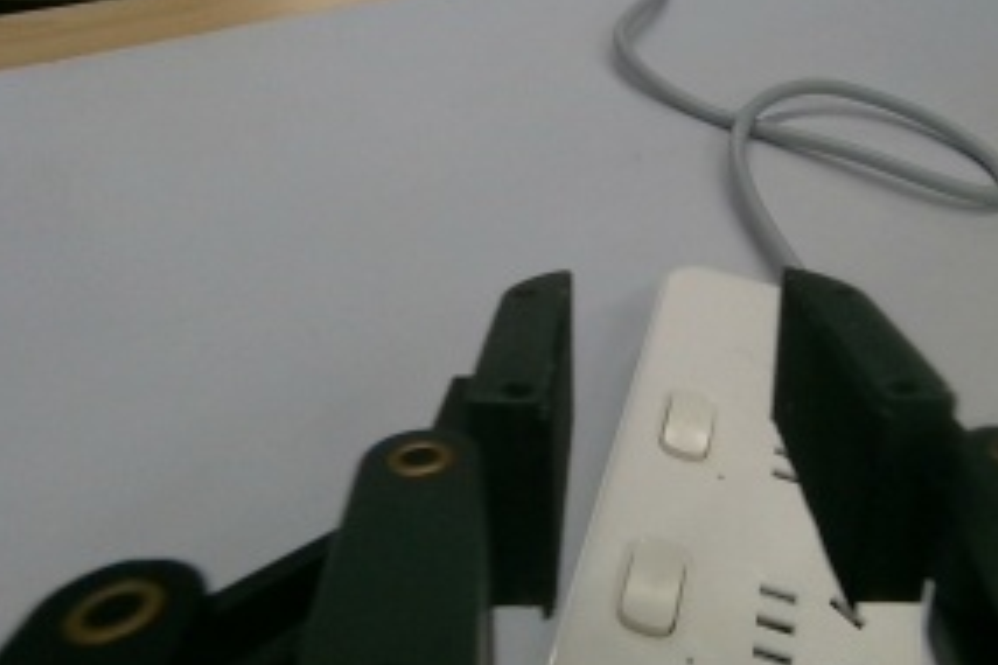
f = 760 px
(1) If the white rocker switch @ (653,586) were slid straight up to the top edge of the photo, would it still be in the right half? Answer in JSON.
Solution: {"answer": "yes"}
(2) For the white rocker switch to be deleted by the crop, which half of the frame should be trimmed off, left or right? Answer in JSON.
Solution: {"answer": "right"}
